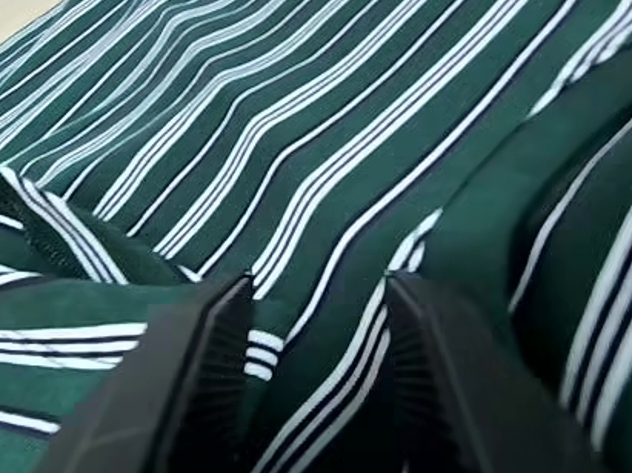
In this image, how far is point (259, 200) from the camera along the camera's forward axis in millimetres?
145

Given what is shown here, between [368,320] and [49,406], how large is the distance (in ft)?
0.234

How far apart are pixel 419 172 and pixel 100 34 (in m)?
0.229

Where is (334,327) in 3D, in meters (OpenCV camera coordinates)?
(0.004, 0.021, 0.106)

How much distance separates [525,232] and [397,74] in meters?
0.091

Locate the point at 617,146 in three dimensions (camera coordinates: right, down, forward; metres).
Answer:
(0.059, -0.018, 0.094)

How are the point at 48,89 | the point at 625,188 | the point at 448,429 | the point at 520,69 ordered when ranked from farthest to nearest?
the point at 48,89
the point at 520,69
the point at 625,188
the point at 448,429

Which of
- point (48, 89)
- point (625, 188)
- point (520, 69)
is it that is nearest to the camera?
point (625, 188)

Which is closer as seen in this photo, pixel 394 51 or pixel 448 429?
pixel 448 429

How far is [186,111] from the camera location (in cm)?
19.0

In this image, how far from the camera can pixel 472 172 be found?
4.62 inches

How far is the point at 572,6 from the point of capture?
0.153 metres

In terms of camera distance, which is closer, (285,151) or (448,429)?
(448,429)

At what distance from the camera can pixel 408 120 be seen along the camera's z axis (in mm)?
145

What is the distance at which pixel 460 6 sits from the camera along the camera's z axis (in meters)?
0.177

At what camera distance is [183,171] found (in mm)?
167

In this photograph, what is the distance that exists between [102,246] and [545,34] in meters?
0.150

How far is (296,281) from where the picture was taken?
0.121 metres

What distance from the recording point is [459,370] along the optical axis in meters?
0.065

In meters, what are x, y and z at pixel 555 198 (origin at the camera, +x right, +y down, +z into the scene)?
(0.048, -0.008, 0.096)

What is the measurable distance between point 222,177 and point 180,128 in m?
0.040

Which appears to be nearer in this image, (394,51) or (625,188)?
(625,188)

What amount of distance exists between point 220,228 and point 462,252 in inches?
3.03
